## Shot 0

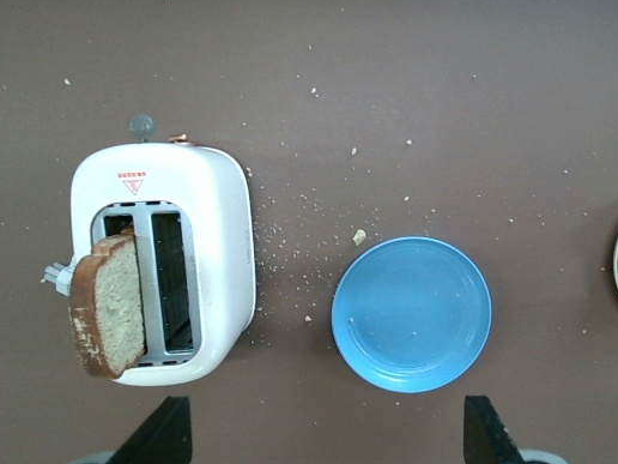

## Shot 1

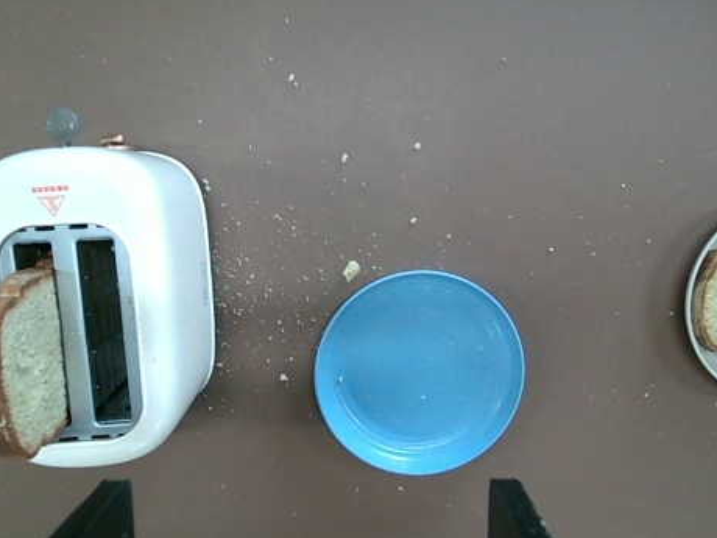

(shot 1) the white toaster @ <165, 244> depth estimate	416 mm
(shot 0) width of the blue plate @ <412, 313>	200 mm
